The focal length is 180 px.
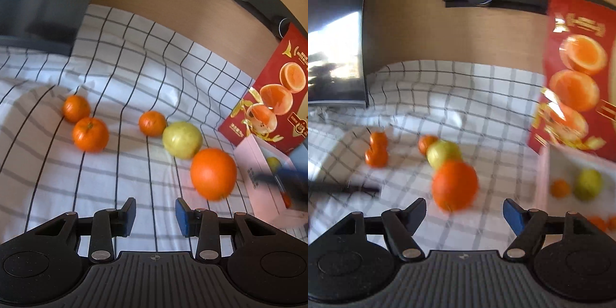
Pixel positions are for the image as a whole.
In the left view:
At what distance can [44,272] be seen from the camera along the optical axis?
4.4 cm

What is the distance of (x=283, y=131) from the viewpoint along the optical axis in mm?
379

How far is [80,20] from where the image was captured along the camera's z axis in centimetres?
17.8

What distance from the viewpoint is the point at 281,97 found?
33.3 centimetres

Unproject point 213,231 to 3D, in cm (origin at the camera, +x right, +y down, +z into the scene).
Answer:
(2.7, 3.6, 7.6)

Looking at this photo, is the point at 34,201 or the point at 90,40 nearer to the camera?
the point at 34,201

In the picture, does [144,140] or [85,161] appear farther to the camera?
[144,140]

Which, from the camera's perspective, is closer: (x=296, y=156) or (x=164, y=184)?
(x=164, y=184)

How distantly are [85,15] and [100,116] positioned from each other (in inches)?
8.46

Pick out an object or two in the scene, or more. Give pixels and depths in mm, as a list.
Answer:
- dark grid lines (138, 77): 325 mm
- big smooth orange (213, 173): 236 mm
- yellow-green apple-like fruit (182, 138): 265 mm

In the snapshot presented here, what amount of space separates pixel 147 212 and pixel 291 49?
17.26 inches

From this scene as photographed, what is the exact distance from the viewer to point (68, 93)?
0.884 feet

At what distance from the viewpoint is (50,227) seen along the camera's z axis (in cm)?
7.4

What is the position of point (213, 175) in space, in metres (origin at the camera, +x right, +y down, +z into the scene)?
(0.080, 0.029, 0.235)

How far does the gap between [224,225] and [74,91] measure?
291 millimetres

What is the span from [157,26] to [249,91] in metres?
0.25

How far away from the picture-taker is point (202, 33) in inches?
12.75

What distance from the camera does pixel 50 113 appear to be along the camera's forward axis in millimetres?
225
